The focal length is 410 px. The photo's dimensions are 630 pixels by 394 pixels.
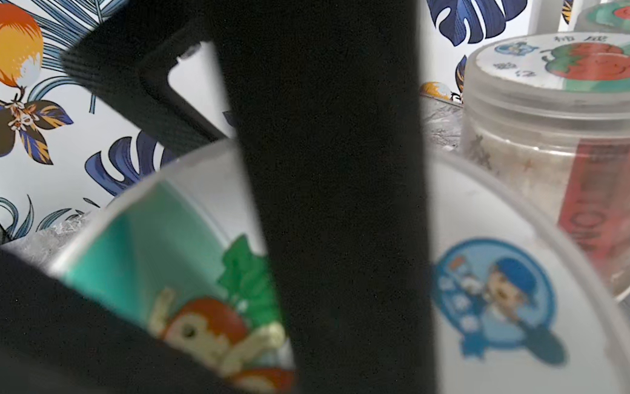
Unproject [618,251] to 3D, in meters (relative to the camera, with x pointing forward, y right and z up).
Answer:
(0.160, 0.122, -0.021)

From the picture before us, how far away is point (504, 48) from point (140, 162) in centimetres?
58.1

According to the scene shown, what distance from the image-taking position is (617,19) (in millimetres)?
205

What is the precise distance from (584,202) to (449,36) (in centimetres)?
65.1

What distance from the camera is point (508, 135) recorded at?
0.153 meters

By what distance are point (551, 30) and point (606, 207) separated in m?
0.119

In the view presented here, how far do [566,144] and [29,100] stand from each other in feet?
2.009

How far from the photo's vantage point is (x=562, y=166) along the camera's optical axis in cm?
14.5

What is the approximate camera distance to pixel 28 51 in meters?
0.526

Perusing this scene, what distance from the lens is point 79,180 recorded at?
60.5 cm

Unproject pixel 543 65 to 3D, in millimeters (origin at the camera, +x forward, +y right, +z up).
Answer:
(162, 89, 47)

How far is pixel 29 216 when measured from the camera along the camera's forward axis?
0.584m

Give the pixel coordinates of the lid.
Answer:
(513, 386)

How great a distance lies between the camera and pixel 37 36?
0.527 metres

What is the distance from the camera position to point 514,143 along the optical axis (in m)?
0.152
